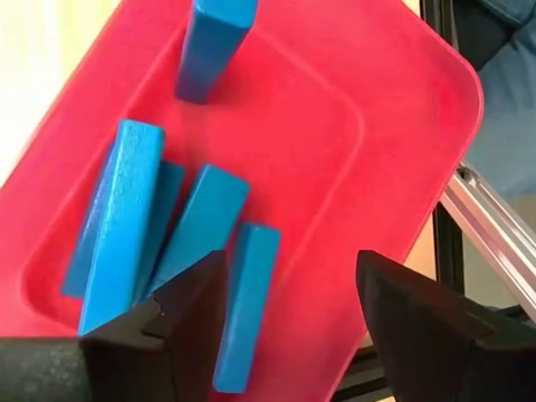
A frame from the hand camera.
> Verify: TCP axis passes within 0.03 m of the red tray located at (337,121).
nope
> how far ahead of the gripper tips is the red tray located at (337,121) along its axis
102 mm
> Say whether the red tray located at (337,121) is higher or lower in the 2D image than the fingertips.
higher
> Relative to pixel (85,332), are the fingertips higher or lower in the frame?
higher
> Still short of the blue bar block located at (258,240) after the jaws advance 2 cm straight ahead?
yep
